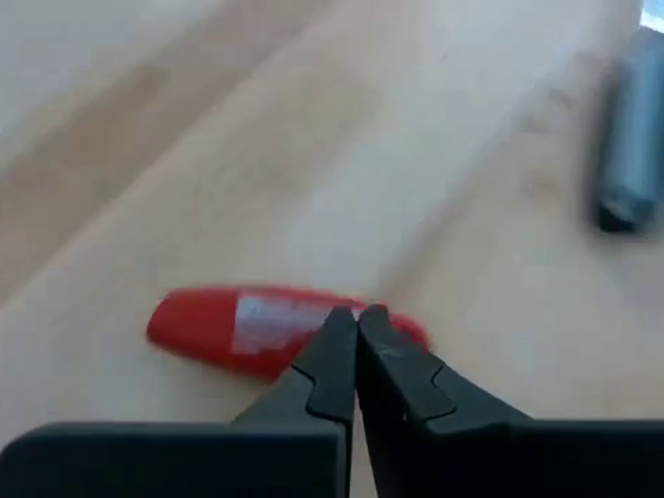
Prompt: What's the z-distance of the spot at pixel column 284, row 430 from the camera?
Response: 3.5 cm

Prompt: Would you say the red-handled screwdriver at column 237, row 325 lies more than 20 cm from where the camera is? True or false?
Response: false

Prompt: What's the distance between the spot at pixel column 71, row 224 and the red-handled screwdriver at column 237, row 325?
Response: 6.2 cm

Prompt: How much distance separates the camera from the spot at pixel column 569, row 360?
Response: 14.8 cm

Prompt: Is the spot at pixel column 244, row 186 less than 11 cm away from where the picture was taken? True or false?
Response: false

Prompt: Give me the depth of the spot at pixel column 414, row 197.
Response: 15.5 cm

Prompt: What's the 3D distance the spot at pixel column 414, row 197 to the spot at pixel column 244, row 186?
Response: 5.8 cm

